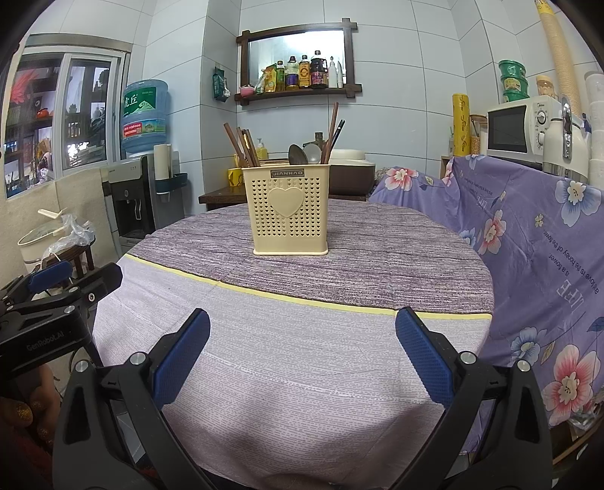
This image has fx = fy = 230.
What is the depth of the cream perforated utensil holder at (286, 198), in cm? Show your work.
Real size ~ 12.9 cm
Opposite edges: (248, 210), (327, 210)
Size in pixels = 327 - 248 = 79 px
Distance from the camera = focal length * real size / size in pixels = 230 * 12.9 / 79 = 37.6 cm
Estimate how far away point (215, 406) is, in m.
0.142
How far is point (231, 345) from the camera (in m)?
0.211
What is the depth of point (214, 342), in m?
0.212
